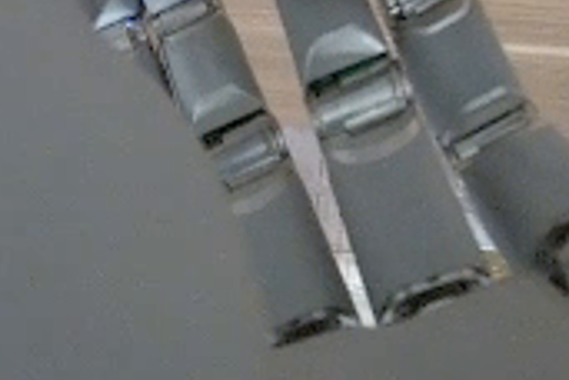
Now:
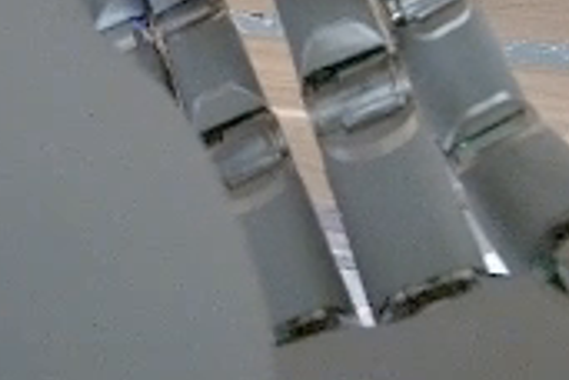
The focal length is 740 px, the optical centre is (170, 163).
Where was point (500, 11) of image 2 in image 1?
out of view
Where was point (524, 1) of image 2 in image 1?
out of view
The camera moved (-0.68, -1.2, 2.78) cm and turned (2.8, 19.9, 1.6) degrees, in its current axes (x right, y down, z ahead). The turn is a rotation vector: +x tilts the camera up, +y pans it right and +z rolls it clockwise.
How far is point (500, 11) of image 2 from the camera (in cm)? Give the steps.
Same point in image 1: out of view, so can't triangulate
Depth by eye ≈ 36.1 cm
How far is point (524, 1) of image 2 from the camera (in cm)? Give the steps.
Same point in image 1: out of view, so can't triangulate
Depth by eye ≈ 35.5 cm
